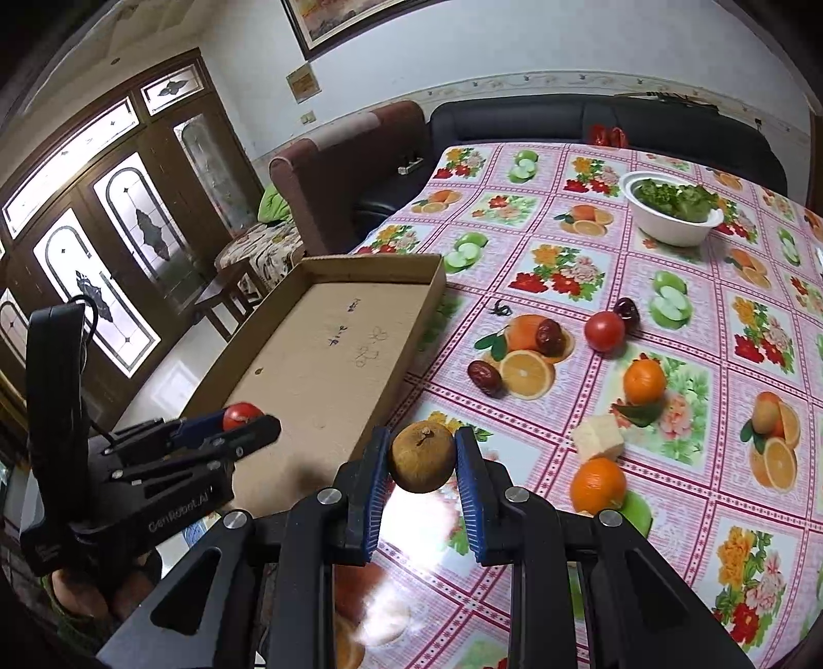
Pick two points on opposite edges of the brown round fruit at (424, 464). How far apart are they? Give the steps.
True size ≈ 2.6 cm
Edge pixels: (416, 422), (430, 492)
Size in the image = √((430 - 416)² + (492 - 422)²) = 71 px
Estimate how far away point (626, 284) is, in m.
0.266
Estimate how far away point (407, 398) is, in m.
0.255
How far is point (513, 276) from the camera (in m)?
0.321
